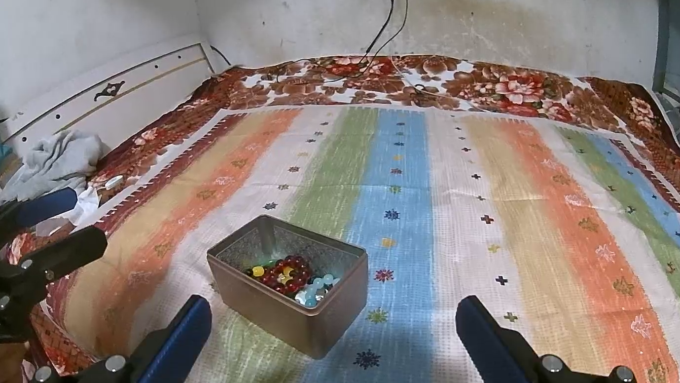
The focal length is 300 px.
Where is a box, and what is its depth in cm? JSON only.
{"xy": [268, 238], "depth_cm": 36.3}
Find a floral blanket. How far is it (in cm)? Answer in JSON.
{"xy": [443, 193], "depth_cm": 46.3}
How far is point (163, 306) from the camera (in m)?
0.31
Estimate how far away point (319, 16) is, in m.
1.07
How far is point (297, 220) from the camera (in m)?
0.44
